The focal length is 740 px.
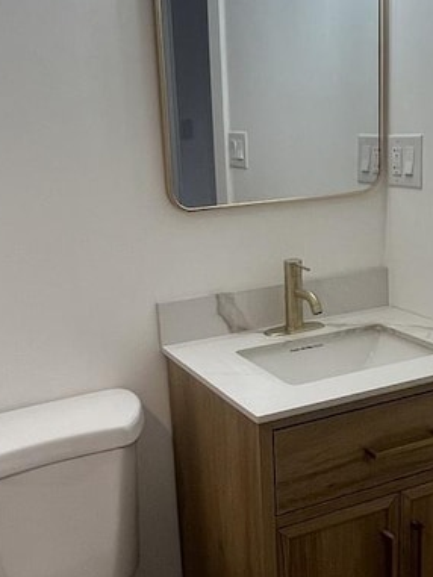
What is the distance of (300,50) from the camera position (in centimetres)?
177

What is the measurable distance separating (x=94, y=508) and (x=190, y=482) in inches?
11.5

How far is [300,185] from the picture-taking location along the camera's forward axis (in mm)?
1810

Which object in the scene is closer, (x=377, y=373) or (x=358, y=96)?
(x=377, y=373)

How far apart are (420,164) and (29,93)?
0.91 m

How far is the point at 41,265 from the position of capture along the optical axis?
1.58m

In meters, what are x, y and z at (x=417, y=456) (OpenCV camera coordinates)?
(0.41, 0.34, 1.48)

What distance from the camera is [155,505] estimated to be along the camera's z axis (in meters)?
1.81

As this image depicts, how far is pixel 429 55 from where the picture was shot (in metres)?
1.70

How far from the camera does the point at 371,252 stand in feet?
6.34

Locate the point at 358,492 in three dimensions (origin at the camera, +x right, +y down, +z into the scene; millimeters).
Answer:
(279, 403, 1440)

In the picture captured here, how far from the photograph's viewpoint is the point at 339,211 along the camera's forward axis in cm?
187

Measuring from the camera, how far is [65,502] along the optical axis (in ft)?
4.74

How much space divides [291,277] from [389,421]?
1.49 ft

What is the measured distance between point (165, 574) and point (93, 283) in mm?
783

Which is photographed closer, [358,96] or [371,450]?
[371,450]

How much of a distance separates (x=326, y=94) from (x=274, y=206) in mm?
300

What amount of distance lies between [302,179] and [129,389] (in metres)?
0.66

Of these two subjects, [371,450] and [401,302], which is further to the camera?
[401,302]

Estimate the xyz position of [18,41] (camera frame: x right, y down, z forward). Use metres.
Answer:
(-0.40, -0.49, 1.49)

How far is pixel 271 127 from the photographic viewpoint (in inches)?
69.7
